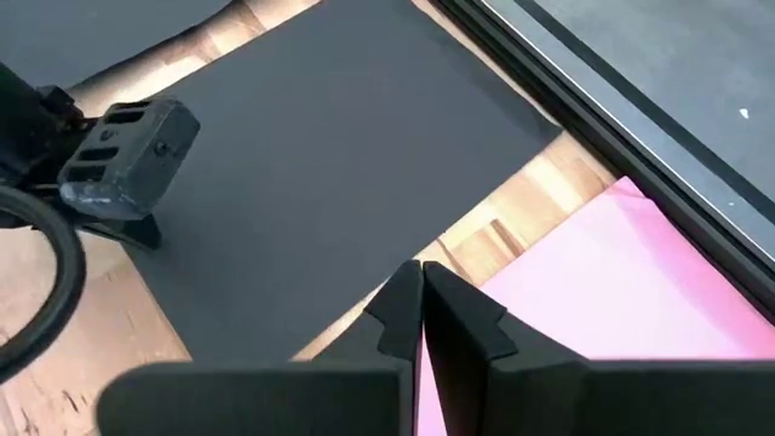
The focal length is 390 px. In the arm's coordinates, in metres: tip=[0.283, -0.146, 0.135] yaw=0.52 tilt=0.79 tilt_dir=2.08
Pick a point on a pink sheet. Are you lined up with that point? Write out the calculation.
Pink sheet: pixel (606, 291)
Going straight down, the gripper lands at: (399, 346)
Offset right in the image: about 0.138 m
Offset up in the image: about 0.035 m
Image right, in the arm's axes = (cos(yaw), sin(yaw)) = (cos(0.52), sin(0.52)) = (0.868, 0.497)
Image up, in the arm's axes = (-sin(yaw), cos(yaw)) = (-0.497, 0.868)
Move = offset right * image right + offset up * image up = 0.138 * (0.868, 0.497) + 0.035 * (-0.497, 0.868) = (0.102, 0.099) m
Goal = tip + move = (0.283, -0.146) + (0.102, 0.099) = (0.385, -0.047) m
Length of the move = sqrt(0.102^2 + 0.099^2) = 0.142 m
Lined up (within 0.02 m)? 0.142 >= 0.02, so no
